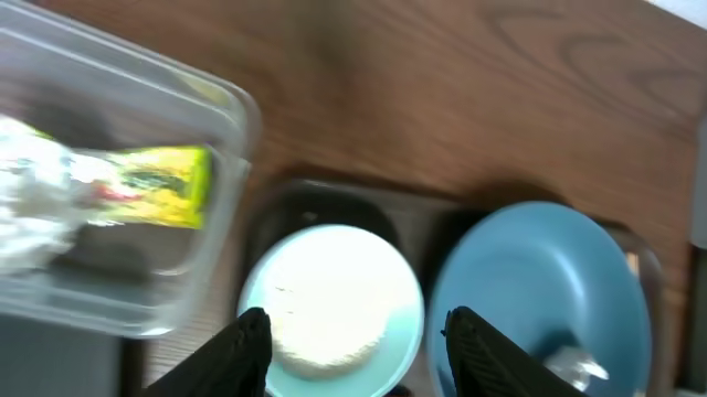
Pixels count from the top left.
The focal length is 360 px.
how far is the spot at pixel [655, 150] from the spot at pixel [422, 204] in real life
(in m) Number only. 0.298
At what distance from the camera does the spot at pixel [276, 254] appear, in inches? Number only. 9.2
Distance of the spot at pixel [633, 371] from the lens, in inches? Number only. 11.6
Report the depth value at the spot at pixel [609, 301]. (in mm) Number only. 316
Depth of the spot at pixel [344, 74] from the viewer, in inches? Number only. 12.3
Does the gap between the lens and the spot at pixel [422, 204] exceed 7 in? yes
